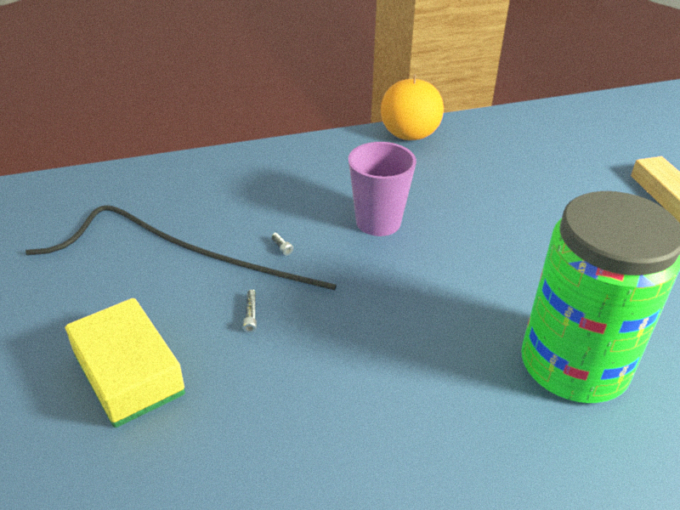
What's the distance to the spot at pixel column 339, row 375 from the camera position? Roughly is fine.
22 in.
What's the distance to the cup at column 380, row 192 from the camera position? Roughly is fine.
26 in.
What's the distance to the sponge at column 125, row 361 from the camera position? Roughly is fine.
21 in.
What's the distance to the spot at pixel column 121, row 405 from the camera position? Roughly is fine.
20 in.
What's the distance to the bolt at column 250, row 313 from the camera position? Roughly is fine.
24 in.
